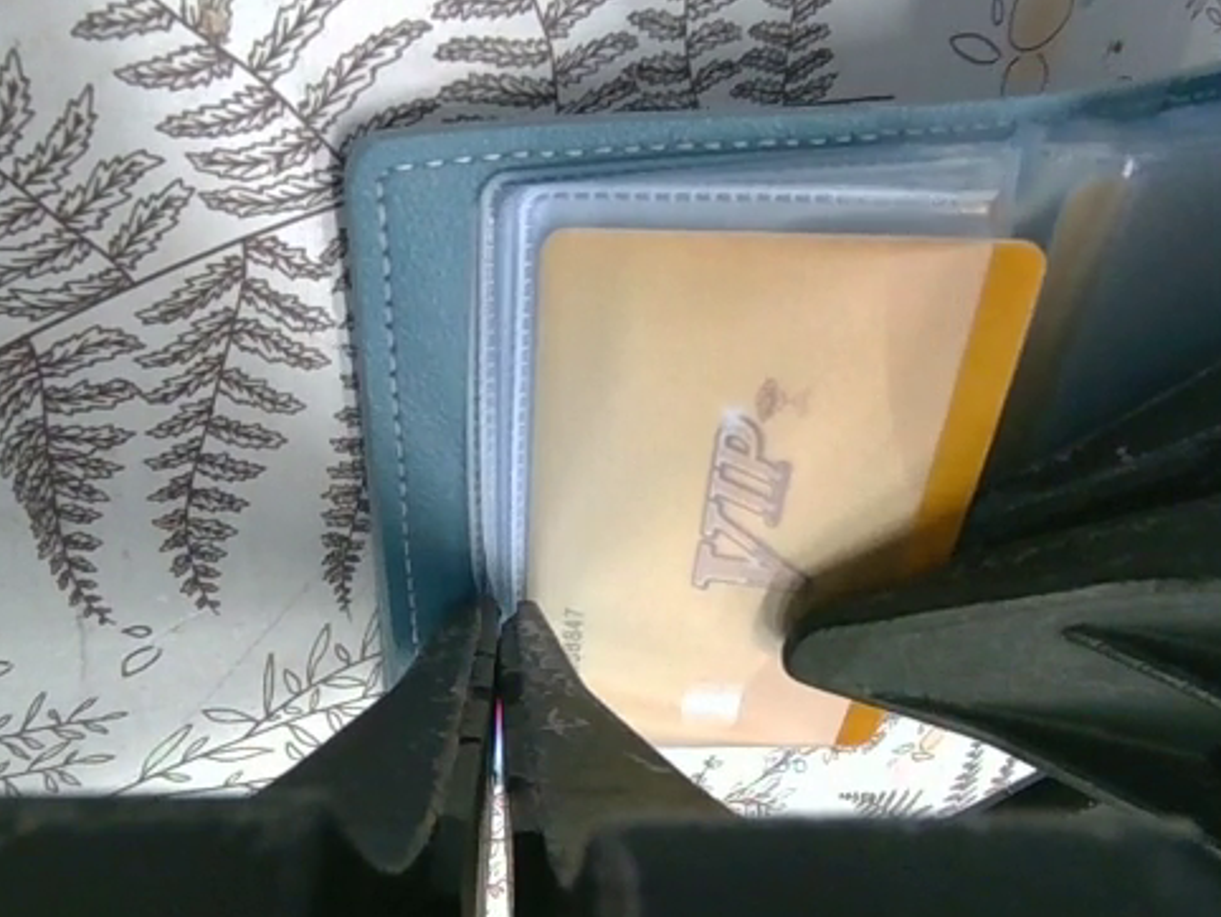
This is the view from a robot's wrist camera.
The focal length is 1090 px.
To grasp the tan card seen at x=768, y=368, the gripper must open about 5.7 cm.
From the viewpoint of this photo, the tan card seen at x=768, y=368 is 13.0 cm away.
